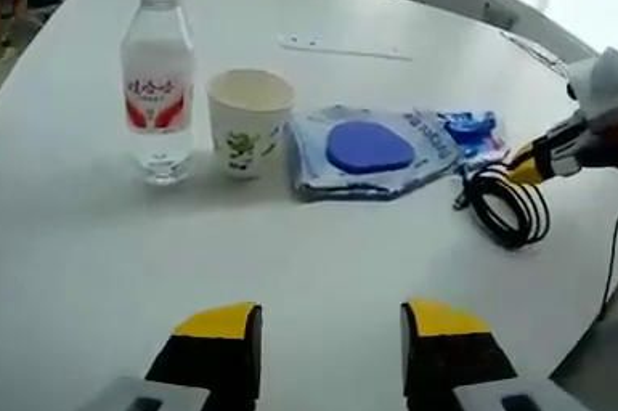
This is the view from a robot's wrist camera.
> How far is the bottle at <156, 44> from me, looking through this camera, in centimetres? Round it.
I'd estimate 19 cm.
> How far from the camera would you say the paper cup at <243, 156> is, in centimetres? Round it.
I'd say 28 cm.
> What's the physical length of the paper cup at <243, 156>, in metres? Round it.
I make the paper cup at <243, 156> about 0.10 m.
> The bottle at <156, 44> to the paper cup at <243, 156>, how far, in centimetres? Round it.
Close to 12 cm.
